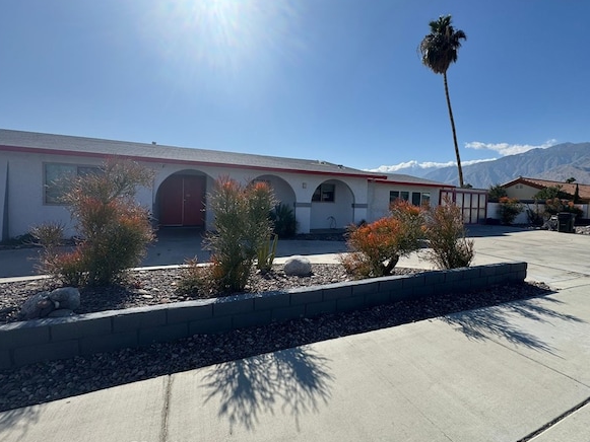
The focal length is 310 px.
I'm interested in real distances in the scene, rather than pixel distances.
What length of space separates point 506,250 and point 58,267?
38.2ft

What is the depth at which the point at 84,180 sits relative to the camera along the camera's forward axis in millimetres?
4435

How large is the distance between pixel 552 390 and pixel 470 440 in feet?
3.83

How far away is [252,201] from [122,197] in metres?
2.06

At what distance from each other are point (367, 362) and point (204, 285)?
2.28 meters

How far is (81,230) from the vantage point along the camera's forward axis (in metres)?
4.27

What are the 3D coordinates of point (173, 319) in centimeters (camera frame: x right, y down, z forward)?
(-124, 101, 316)

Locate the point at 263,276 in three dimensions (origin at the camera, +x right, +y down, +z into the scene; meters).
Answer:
(-0.55, 0.97, 5.43)

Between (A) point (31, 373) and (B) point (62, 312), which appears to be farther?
(B) point (62, 312)

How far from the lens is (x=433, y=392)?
2.53m

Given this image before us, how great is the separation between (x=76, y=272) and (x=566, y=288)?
8224mm

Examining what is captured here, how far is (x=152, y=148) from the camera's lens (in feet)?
42.6

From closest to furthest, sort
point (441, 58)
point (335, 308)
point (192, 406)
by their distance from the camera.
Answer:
point (192, 406) → point (335, 308) → point (441, 58)

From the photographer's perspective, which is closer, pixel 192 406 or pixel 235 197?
pixel 192 406

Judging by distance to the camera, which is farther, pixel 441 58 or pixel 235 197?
pixel 441 58

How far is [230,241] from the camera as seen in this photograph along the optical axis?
4.11m

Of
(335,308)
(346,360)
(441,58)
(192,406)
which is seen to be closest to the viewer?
(192,406)

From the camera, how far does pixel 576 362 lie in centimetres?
310

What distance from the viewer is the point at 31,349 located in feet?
8.77

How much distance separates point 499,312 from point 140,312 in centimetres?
464

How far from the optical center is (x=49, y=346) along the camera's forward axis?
2.73 m

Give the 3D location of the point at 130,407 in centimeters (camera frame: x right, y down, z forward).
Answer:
(-119, 135, 226)

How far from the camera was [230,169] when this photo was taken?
11489 mm
